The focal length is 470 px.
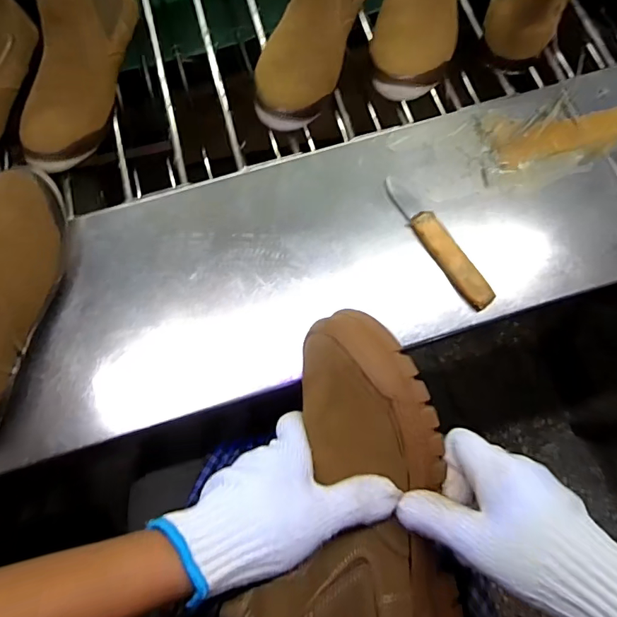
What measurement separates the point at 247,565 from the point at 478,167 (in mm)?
436

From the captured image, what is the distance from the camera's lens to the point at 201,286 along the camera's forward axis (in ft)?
1.572

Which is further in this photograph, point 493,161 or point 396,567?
point 493,161

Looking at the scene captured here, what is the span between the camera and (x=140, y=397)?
0.456m

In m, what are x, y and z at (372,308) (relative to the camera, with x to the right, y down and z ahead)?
(0.064, -0.003, 0.476)

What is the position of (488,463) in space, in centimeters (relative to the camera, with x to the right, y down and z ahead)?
(12.5, 10.5, 34.5)

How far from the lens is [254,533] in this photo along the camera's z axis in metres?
0.317

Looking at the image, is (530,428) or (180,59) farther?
(530,428)

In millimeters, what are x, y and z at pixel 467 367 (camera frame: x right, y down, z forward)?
(382, 132, 1164)

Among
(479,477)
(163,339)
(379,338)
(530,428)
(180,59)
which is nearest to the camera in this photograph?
(479,477)

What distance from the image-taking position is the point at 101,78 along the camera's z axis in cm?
50.2

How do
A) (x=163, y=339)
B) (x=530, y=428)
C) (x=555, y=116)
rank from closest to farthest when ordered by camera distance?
(x=163, y=339) < (x=555, y=116) < (x=530, y=428)

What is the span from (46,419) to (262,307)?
0.751 feet

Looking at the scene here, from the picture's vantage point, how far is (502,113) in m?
0.525

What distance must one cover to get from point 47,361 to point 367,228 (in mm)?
350

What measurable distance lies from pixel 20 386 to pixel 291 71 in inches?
17.02

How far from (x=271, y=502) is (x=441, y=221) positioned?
0.319 meters

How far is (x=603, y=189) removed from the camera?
50.2cm

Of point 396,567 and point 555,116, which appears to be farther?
point 555,116

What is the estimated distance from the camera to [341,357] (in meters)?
0.380

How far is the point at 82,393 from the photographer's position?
451 mm

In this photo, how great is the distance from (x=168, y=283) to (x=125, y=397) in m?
0.118

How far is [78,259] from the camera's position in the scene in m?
0.496
